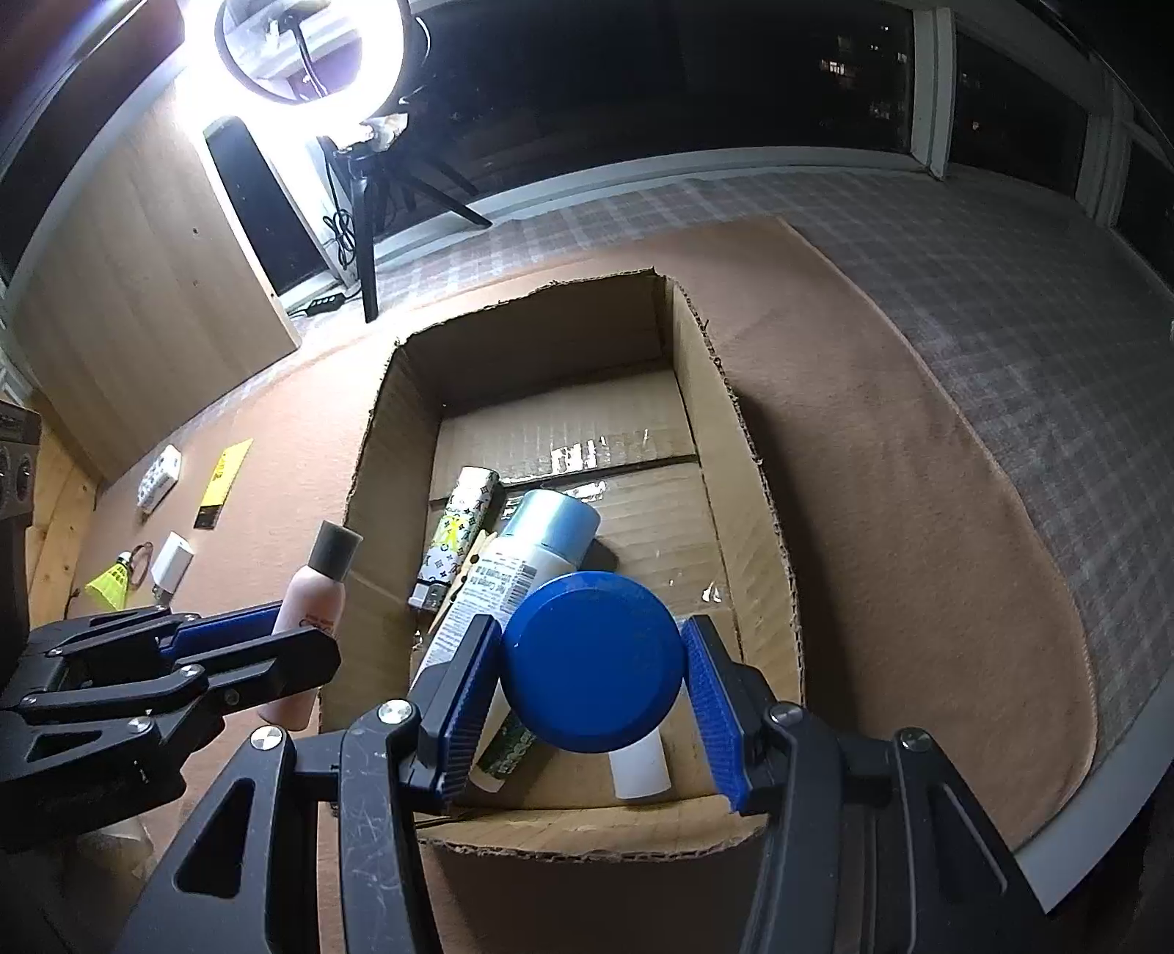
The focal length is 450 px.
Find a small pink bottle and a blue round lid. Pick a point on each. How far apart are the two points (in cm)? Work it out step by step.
Small pink bottle: pixel (315, 594), depth ~ 12.0 cm
Blue round lid: pixel (593, 671), depth ~ 10.5 cm
Offset across the image ~ 8.6 cm
Depth offset = 12.0 - 10.5 = 1.5 cm
Total distance = sqrt(offset across the image**2 + depth offset**2) = sqrt(8.6**2 + 1.5**2) = 8.7 cm
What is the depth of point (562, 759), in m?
0.170
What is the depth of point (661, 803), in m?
0.150
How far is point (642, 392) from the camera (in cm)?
25.5
